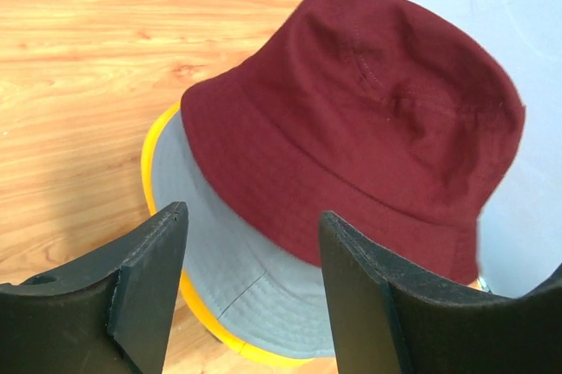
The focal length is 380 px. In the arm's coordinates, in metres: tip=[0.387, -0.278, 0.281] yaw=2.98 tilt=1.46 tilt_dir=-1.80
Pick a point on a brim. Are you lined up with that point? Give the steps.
Brim: at (251, 287)
Where the gripper would land if lowered vertically: (122, 322)
Offset right in the image ≈ 0.052 m
Offset up in the image ≈ 0.002 m
Image right, in the arm's axes = (cos(yaw), sin(yaw)) = (cos(2.98), sin(2.98)) = (-0.987, 0.161)
Image up, in the arm's axes = (-sin(yaw), cos(yaw)) = (-0.161, -0.987)
Move = offset right × image right + offset up × image up = 0.052 × (-0.987, 0.161) + 0.002 × (-0.161, -0.987) = (-0.052, 0.006) m
Target = tip + move = (0.387, -0.278) + (-0.052, 0.006) = (0.335, -0.272) m
Length of the move = √((-0.052)² + 0.006²) = 0.052 m
Lined up (within 0.02 m)? 0.052 ≥ 0.02, so no
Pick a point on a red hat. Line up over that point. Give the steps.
Red hat: at (361, 122)
Where the gripper would land if lowered vertically: (122, 322)
Offset right in the image ≈ 0.076 m
Offset up in the image ≈ 0.082 m
Image right, in the arm's axes = (cos(yaw), sin(yaw)) = (cos(2.98), sin(2.98)) = (-0.987, 0.161)
Image up, in the arm's axes = (-sin(yaw), cos(yaw)) = (-0.161, -0.987)
Move = offset right × image right + offset up × image up = 0.076 × (-0.987, 0.161) + 0.082 × (-0.161, -0.987) = (-0.088, -0.069) m
Target = tip + move = (0.387, -0.278) + (-0.088, -0.069) = (0.299, -0.347) m
Length of the move = √((-0.088)² + (-0.069)²) = 0.112 m
Lined up before moving (within 0.02 m)? 0.112 ≥ 0.02, so no
